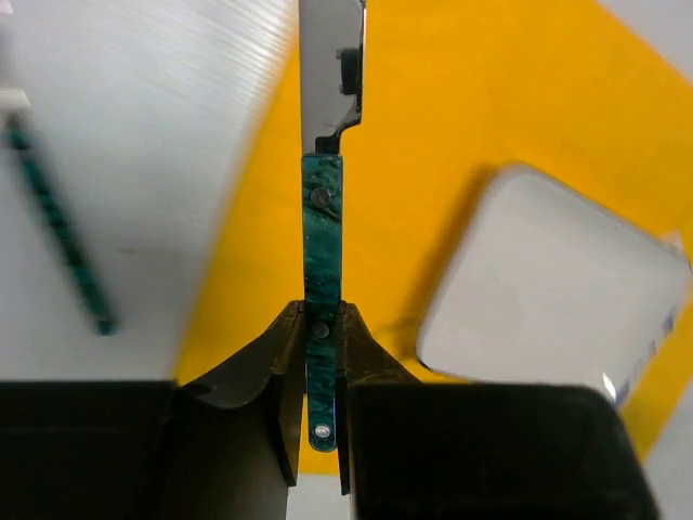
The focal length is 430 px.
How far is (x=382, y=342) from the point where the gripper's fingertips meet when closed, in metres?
0.18

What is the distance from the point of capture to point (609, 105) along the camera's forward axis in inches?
12.55

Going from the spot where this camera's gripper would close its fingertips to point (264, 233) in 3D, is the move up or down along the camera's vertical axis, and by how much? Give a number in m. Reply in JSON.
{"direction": "up", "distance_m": 0.035}

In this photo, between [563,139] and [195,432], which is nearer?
[195,432]

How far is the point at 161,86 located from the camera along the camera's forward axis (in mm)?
216

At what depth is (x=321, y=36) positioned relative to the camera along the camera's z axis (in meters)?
0.11

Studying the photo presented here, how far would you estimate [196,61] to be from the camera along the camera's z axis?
218 millimetres

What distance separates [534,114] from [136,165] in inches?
10.28

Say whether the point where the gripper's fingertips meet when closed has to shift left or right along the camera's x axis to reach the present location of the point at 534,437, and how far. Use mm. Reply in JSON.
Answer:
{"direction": "right", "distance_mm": 20}

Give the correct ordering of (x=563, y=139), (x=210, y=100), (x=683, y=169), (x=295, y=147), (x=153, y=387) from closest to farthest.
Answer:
(x=153, y=387) → (x=210, y=100) → (x=295, y=147) → (x=563, y=139) → (x=683, y=169)

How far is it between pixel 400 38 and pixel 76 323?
0.25 meters

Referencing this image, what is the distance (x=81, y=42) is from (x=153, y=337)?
6.31 inches

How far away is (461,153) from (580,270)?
172 mm

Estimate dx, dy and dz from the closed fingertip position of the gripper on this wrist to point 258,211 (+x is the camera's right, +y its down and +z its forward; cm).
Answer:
(-4.2, -4.8, 10.4)

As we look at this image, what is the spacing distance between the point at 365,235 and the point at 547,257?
0.17m

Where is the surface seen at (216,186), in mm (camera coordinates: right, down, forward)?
(-69, -44, 241)

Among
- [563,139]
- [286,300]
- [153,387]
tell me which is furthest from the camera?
[563,139]

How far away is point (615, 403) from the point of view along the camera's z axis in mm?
452

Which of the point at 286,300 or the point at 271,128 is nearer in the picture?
the point at 271,128

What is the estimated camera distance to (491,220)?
0.32m

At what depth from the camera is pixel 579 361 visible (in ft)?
1.34

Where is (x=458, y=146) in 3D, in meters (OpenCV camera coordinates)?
(0.081, -0.079, 0.284)

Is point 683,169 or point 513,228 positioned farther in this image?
point 683,169

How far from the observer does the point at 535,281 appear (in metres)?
0.35

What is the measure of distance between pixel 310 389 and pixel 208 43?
180mm

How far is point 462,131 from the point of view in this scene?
28.2 cm

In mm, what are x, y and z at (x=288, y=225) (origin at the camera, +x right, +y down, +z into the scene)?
(-31, -24, 262)
